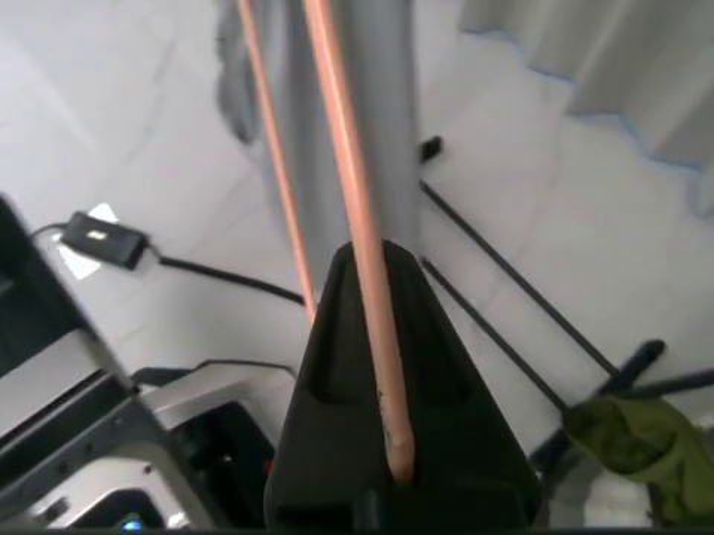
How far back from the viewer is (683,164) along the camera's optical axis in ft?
4.093

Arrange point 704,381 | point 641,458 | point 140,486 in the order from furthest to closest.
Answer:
1. point 704,381
2. point 641,458
3. point 140,486

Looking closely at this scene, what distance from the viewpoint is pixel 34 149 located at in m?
1.307

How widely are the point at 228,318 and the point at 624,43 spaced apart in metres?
1.132

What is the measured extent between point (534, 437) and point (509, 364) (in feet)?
0.523

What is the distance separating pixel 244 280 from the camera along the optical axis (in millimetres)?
1174

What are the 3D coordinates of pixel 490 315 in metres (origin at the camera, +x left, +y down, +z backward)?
(-0.308, 0.112, -1.138)

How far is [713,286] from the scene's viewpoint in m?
1.162

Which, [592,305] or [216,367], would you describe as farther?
[592,305]

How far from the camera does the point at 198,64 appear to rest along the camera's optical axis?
4.705 ft

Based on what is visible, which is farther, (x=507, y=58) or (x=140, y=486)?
(x=507, y=58)

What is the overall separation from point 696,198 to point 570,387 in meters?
0.599

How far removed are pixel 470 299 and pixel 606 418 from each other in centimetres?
51.0

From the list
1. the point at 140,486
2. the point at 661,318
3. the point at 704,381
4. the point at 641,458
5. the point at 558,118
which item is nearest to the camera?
the point at 140,486

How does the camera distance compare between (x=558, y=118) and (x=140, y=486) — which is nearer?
(x=140, y=486)

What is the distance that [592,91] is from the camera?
50.05 inches

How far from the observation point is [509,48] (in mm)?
1433

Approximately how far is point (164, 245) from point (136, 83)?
56.4 centimetres

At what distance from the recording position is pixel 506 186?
1263mm

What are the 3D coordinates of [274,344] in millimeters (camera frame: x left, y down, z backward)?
(194, 178, -1116)

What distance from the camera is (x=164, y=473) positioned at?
0.394 m

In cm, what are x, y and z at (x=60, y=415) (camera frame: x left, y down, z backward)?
(26.3, 13.1, -40.7)
